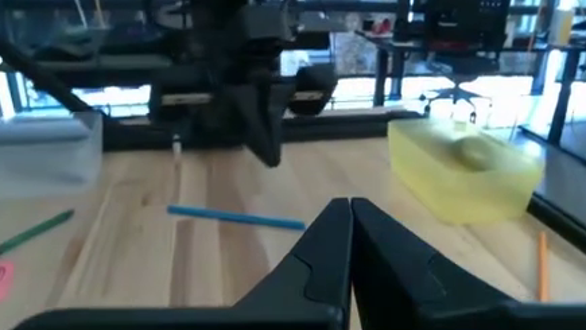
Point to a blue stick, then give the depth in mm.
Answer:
[235,217], 501 mm

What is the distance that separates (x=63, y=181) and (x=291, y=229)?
28.9 centimetres

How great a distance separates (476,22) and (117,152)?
87.38 inches

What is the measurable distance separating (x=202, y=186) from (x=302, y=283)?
52.6 centimetres

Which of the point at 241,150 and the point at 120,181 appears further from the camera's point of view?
the point at 241,150

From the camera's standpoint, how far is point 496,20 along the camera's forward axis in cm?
232.1

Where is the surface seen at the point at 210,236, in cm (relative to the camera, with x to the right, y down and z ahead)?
(-8.6, 7.5, 47.0)

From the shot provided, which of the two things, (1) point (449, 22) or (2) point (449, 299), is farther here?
(1) point (449, 22)

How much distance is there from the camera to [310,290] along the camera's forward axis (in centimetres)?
6.3

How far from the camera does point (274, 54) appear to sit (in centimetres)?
42.8

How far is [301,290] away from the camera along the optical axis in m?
0.063

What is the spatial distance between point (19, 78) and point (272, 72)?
1.432 ft

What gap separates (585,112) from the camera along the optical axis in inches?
144.53

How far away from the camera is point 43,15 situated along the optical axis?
128.29 inches

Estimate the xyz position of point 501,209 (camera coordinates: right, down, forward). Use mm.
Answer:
(240, 51, 493)

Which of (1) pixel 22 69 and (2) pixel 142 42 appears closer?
(1) pixel 22 69

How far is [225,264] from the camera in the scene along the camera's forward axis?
0.423 m

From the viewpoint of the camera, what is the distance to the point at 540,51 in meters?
2.701
